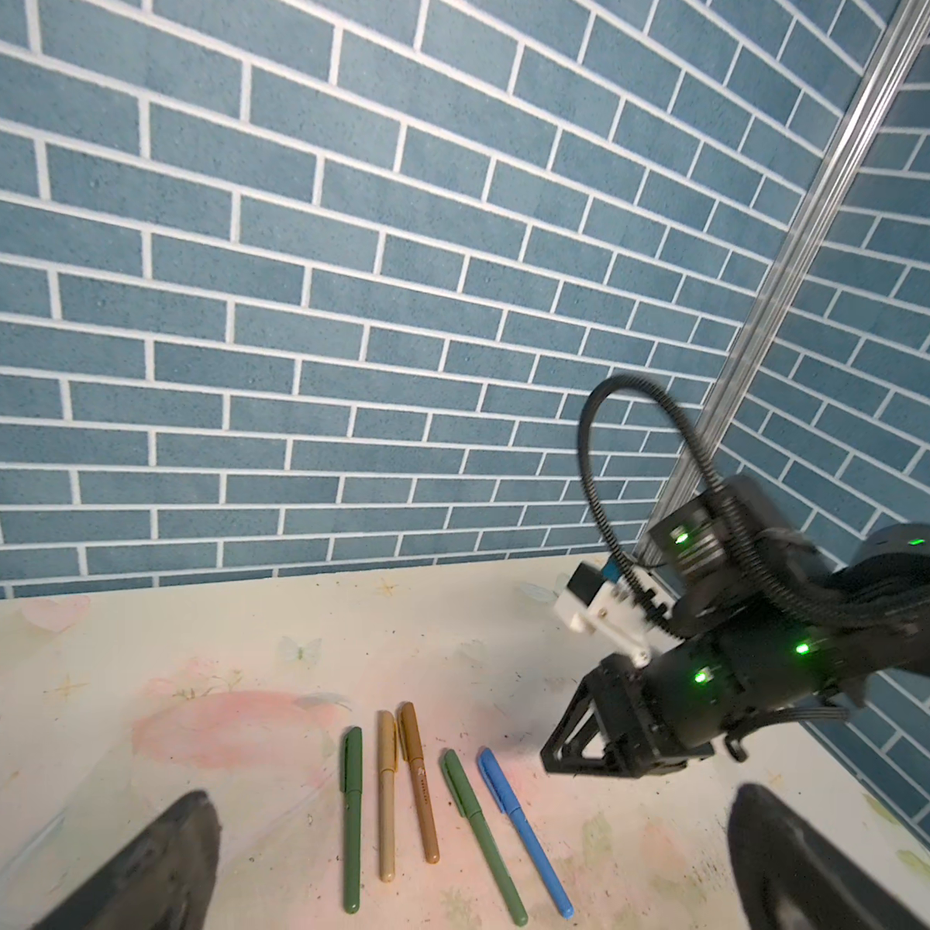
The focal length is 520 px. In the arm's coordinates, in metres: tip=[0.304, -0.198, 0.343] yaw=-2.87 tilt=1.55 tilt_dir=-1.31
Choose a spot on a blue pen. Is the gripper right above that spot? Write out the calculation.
Blue pen: pixel (501, 792)
Going straight down, the gripper lands: below the picture
Gap right in the picture ≈ 0.130 m
Gap up in the picture ≈ 0.243 m
Picture right, in the arm's axes = (cos(yaw), sin(yaw)) = (cos(-2.87), sin(-2.87)) = (-0.963, -0.268)
Picture up, in the arm's axes = (-sin(yaw), cos(yaw)) = (0.268, -0.963)
Move = gap right × picture right + gap up × picture up = 0.130 × (-0.963, -0.268) + 0.243 × (0.268, -0.963) = (-0.060, -0.269) m
Target = tip + move = (0.304, -0.198) + (-0.060, -0.269) = (0.244, -0.467) m
Length of the move = √((-0.060)² + (-0.269)²) = 0.276 m
Lined up (within 0.02 m)? 0.276 ≥ 0.02, so no
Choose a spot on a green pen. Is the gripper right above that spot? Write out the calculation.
Green pen: pixel (455, 773)
Going straight down, the gripper lands: below the picture
Gap right in the picture ≈ 0.088 m
Gap up in the picture ≈ 0.256 m
Picture right, in the arm's axes = (cos(yaw), sin(yaw)) = (cos(-2.87), sin(-2.87)) = (-0.963, -0.268)
Picture up, in the arm's axes = (-sin(yaw), cos(yaw)) = (0.268, -0.963)
Move = gap right × picture right + gap up × picture up = 0.088 × (-0.963, -0.268) + 0.256 × (0.268, -0.963) = (-0.016, -0.270) m
Target = tip + move = (0.304, -0.198) + (-0.016, -0.270) = (0.288, -0.468) m
Length of the move = √((-0.016)² + (-0.270)²) = 0.270 m
Lined up (within 0.02 m)? 0.270 ≥ 0.02, so no
